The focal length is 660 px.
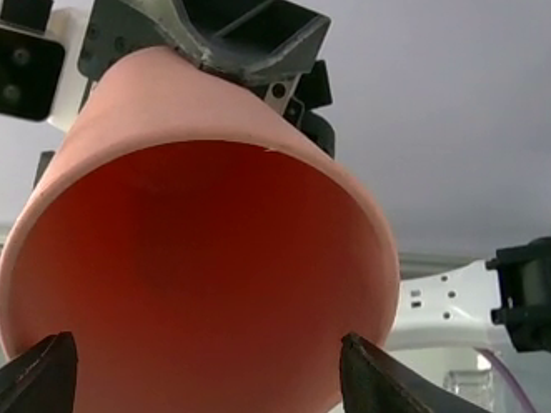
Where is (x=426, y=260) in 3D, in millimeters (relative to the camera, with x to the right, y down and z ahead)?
(207, 76, 926)

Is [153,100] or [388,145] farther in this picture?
[388,145]

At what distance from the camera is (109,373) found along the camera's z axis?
16.2 cm

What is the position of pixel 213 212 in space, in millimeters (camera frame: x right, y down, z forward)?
(-21, 2, 224)

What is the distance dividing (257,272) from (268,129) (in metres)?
0.078

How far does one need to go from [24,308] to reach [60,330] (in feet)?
0.068

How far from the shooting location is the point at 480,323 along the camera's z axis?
0.522 meters

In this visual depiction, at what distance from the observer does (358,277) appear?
15.4 centimetres

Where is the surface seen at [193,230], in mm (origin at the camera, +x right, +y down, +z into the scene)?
(-28, 8, 220)

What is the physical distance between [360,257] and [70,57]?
0.682ft

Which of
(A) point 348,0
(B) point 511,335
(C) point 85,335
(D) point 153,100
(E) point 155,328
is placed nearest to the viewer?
(D) point 153,100

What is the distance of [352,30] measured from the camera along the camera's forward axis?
28.08 inches

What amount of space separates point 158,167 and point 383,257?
4.86 inches

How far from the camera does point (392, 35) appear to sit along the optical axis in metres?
0.715

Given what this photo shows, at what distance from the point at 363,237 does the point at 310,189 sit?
0.035 m

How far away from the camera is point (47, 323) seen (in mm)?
148

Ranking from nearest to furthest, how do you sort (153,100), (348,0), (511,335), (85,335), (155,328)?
(153,100)
(85,335)
(155,328)
(511,335)
(348,0)

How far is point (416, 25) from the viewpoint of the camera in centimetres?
70.4

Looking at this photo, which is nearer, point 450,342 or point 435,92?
point 450,342

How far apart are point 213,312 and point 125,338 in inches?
1.07

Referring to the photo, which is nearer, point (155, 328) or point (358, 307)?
point (358, 307)

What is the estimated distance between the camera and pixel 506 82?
74.3cm

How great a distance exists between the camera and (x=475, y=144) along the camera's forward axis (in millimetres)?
802
